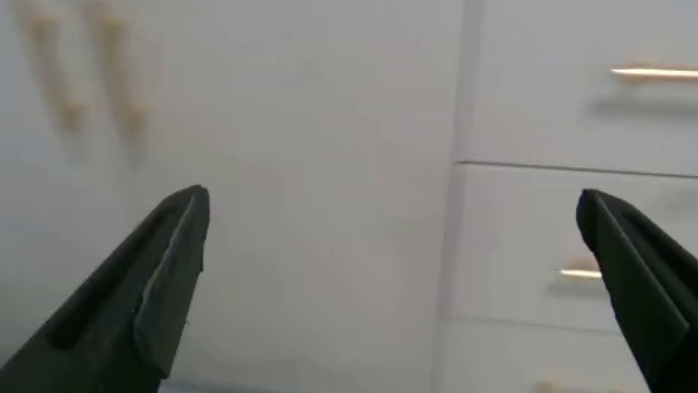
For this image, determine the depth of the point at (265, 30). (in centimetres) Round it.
50 centimetres
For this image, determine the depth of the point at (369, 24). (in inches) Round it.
19 inches
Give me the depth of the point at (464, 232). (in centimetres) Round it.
60 centimetres
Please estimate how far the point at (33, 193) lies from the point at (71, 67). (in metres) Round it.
0.21 metres
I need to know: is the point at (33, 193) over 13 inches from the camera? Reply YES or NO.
YES
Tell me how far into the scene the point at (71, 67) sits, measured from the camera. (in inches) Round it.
22 inches
